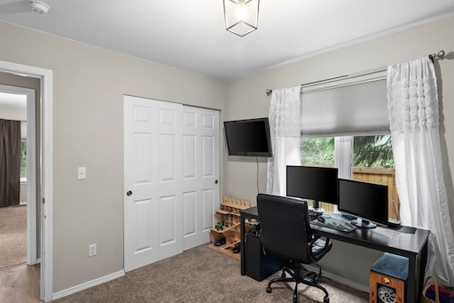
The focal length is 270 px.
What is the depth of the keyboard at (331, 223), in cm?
243.2
